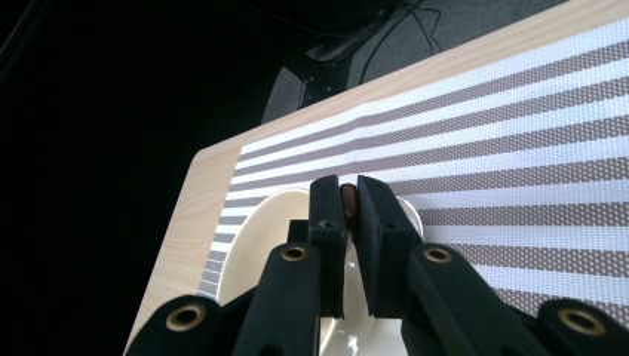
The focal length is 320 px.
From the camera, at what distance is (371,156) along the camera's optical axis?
0.273 metres

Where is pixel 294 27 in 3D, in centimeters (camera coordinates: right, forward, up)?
(-9.8, 162.2, 75.8)

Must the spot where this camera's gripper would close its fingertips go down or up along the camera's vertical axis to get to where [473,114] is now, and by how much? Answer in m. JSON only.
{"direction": "up", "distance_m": 0.049}

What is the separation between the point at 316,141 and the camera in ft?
1.108

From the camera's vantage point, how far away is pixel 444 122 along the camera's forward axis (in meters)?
0.234

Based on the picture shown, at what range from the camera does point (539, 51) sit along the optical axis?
7.99 inches

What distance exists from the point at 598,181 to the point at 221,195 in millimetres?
404

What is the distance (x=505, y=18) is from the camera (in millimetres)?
1107

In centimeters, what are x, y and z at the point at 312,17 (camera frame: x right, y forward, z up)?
(-0.8, 161.2, 80.6)

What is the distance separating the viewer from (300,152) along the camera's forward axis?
352mm

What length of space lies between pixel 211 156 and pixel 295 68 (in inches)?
45.35

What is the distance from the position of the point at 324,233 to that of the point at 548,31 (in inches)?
8.76

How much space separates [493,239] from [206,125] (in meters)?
1.302

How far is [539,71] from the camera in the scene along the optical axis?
0.198 m

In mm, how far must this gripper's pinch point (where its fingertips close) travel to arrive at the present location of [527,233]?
121

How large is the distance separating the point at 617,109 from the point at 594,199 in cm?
4.9

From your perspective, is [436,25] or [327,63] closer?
[436,25]

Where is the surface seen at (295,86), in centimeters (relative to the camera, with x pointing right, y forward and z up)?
(-9.6, 172.0, 48.5)

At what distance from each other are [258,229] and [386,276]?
0.181m

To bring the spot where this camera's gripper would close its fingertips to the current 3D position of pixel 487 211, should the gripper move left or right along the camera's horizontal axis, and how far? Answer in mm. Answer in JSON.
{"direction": "right", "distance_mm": 93}

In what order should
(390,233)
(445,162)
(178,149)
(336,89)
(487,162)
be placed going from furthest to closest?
(336,89) → (178,149) → (445,162) → (487,162) → (390,233)

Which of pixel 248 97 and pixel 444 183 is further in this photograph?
pixel 248 97

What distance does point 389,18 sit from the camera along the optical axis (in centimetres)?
157.4

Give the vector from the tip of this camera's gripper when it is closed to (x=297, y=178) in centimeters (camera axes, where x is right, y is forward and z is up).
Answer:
(-2.6, 22.5, 0.5)

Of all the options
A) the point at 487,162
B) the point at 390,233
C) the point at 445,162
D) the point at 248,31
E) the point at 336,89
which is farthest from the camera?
the point at 336,89

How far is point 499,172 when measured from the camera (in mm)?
192

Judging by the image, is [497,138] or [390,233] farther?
[497,138]
